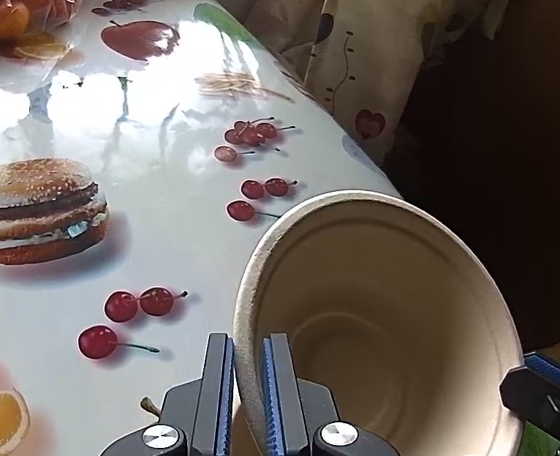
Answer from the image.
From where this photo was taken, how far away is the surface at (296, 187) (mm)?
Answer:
348 millimeters.
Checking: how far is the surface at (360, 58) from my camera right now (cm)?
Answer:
56.7 centimeters.
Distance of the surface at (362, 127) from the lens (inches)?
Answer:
24.2 inches.
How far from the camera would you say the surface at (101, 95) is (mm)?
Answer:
337 millimeters.
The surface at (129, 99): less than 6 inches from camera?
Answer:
No.
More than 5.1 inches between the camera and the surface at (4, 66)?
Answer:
Yes.
